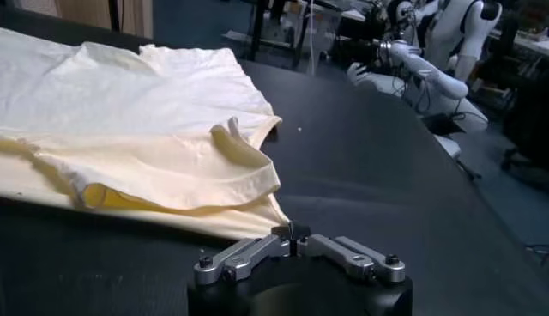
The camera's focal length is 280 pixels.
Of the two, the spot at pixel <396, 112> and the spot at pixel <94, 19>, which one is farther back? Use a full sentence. Checking the spot at pixel <396, 112> against the spot at pixel <94, 19>, the farther from the camera turns out to be the spot at pixel <94, 19>.
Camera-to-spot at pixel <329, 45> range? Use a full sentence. The estimated depth of the spot at pixel <329, 45> from the camera is 384.0 cm.
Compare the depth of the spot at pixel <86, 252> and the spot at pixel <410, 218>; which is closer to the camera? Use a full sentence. Between the spot at pixel <86, 252> and the spot at pixel <410, 218>, the one that comes first in depth is the spot at pixel <86, 252>.
